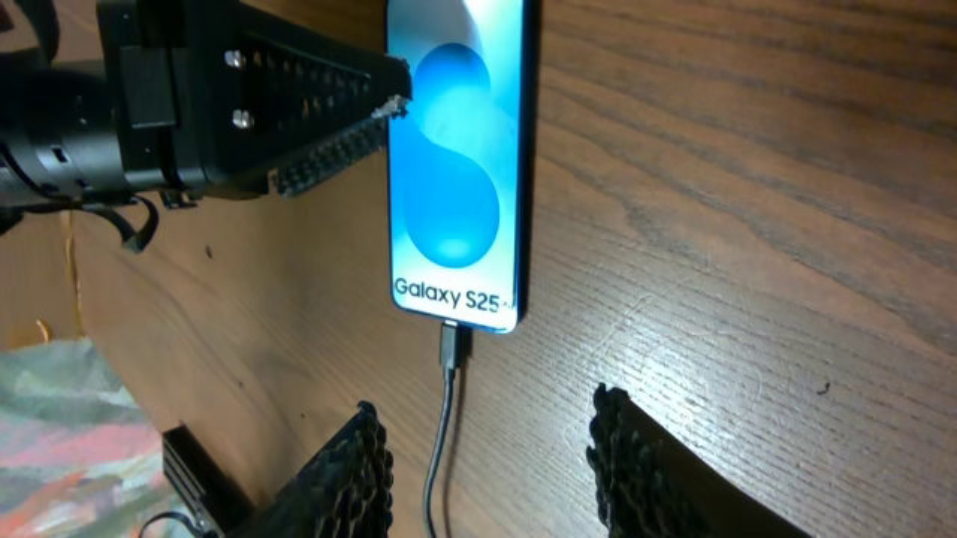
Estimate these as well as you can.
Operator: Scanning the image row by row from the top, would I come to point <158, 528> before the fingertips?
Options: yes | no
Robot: no
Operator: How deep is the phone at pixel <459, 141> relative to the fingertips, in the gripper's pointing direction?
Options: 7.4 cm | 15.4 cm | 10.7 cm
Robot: 15.4 cm
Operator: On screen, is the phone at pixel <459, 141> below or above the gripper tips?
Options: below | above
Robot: above
